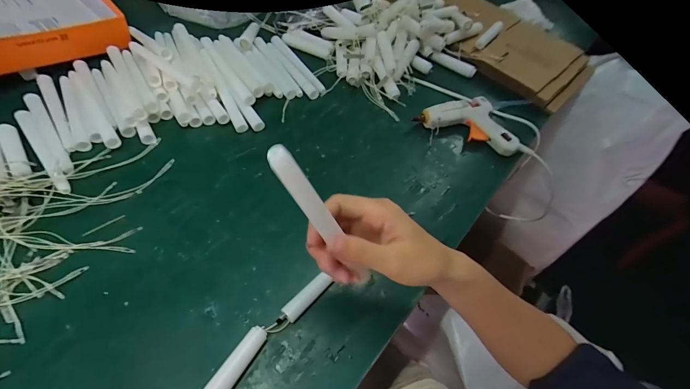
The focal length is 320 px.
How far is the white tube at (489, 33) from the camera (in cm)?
57.0
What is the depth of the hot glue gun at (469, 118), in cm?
48.1
